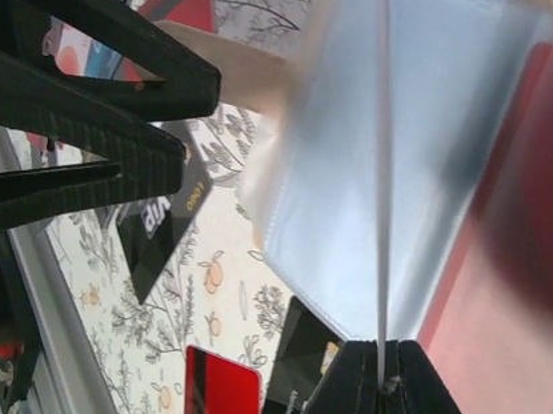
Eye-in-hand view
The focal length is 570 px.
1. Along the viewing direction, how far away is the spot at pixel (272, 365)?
Roughly 8.0 in from the viewpoint.
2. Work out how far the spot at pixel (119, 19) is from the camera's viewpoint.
Somewhere near 6.5 in.
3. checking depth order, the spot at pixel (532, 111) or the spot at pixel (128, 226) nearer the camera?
The spot at pixel (532, 111) is closer.
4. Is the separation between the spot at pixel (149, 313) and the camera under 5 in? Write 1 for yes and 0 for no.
0
